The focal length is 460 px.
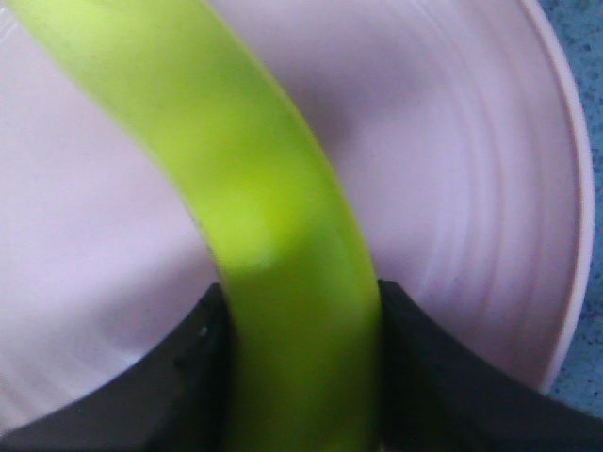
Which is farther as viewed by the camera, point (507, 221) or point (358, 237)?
point (507, 221)

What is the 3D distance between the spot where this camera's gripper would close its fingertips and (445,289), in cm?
4.5

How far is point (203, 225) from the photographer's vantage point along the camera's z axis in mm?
97

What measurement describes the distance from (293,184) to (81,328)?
8.0cm

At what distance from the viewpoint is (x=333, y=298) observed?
93 millimetres

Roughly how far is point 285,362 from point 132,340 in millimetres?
71

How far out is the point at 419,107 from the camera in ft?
0.454

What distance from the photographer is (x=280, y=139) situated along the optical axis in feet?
0.310

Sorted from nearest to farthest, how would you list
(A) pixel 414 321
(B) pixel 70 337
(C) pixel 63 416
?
1. (C) pixel 63 416
2. (A) pixel 414 321
3. (B) pixel 70 337

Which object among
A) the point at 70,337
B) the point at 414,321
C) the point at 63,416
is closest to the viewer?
the point at 63,416

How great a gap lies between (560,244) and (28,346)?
14.3 cm

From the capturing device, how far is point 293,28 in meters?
0.139

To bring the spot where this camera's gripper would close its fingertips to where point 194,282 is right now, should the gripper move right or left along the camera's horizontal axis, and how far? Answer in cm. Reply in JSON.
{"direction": "left", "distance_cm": 3.0}

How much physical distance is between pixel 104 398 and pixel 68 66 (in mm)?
72

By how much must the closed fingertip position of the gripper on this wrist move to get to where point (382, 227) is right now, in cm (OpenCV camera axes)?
(2.4, -2.7, 1.9)

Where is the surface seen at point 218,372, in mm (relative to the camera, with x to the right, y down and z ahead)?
(-16, 31, 89)

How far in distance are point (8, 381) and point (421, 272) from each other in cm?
11.5

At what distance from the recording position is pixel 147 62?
3.76 inches

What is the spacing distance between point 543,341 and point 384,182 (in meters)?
0.058

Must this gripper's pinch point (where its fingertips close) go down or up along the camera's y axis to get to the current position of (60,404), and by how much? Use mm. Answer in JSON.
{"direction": "down", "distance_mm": 19}

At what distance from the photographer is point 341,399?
6.4 cm

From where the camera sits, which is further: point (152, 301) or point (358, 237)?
point (152, 301)

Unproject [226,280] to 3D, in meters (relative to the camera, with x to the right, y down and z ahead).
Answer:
(-0.016, 0.015, 0.097)

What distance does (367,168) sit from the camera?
0.450 feet

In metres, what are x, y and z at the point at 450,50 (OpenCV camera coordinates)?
(0.044, -0.046, 0.137)

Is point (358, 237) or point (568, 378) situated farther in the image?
point (568, 378)

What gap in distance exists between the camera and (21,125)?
0.442 ft
